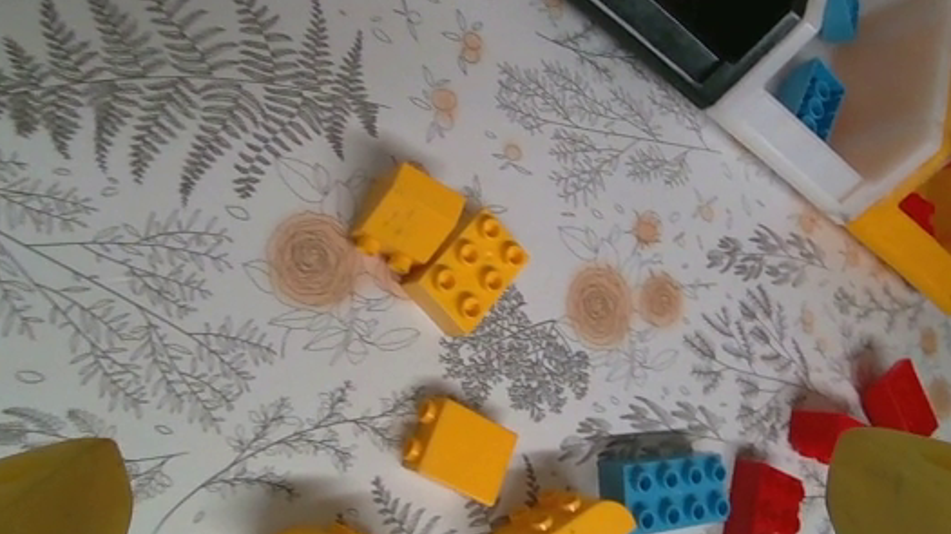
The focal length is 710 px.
which closer to hand, the red lego seen at [767, 496] or the blue lego seen at [682, 491] = blue lego
